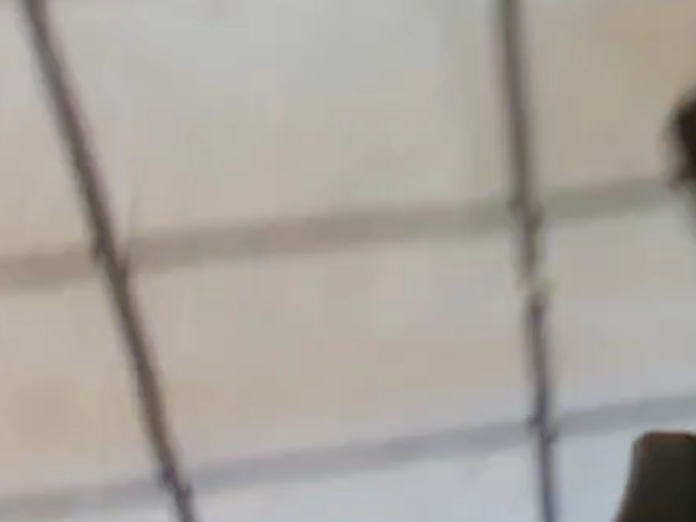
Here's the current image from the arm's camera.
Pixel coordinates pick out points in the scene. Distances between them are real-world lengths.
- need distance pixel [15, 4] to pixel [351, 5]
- I get 3.4 centimeters.
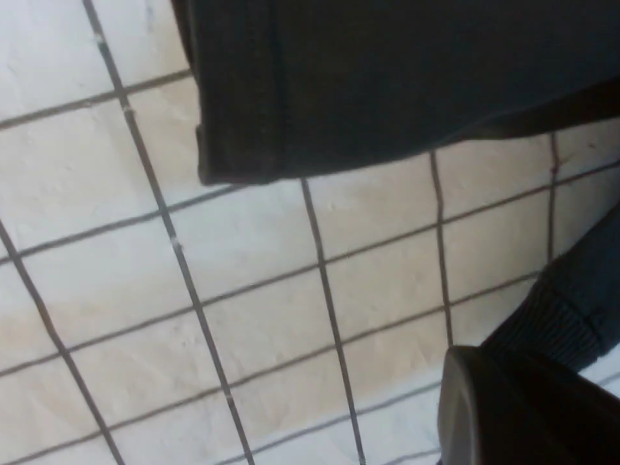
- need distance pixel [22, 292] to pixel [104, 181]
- I get 4.7 centimeters.
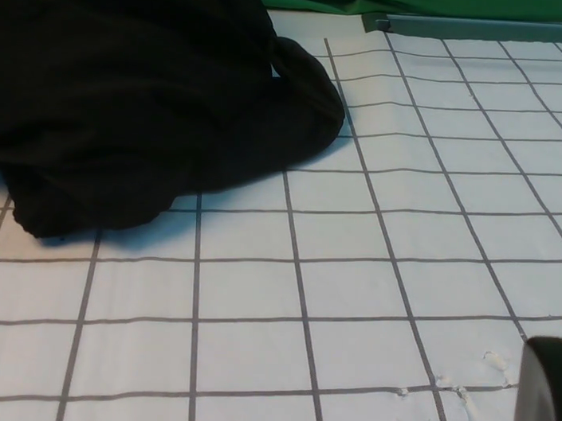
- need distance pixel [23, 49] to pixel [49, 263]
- I get 9.6 centimeters.
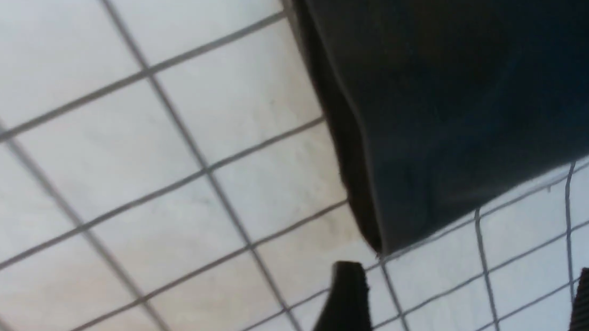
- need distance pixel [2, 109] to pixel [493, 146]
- I get 15.1 centimeters.
